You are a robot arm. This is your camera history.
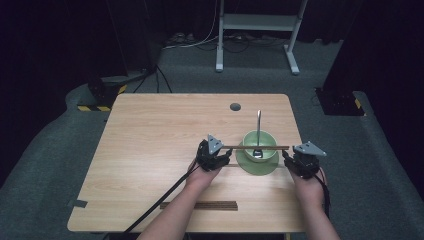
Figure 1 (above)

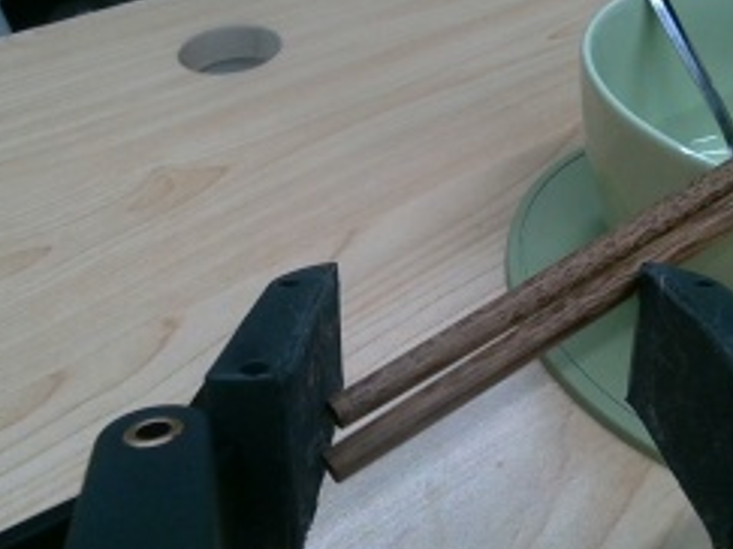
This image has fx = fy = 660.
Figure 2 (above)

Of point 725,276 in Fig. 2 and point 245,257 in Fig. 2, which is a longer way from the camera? point 245,257 in Fig. 2
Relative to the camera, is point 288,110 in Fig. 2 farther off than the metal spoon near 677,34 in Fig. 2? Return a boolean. true
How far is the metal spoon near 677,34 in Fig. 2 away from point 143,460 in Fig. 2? around 18.6 cm
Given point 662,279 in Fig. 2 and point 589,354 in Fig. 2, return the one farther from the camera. point 589,354 in Fig. 2
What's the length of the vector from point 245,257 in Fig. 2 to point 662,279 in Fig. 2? around 15.3 cm
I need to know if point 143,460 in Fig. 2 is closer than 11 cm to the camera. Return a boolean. true
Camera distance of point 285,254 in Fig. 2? around 21.9 cm
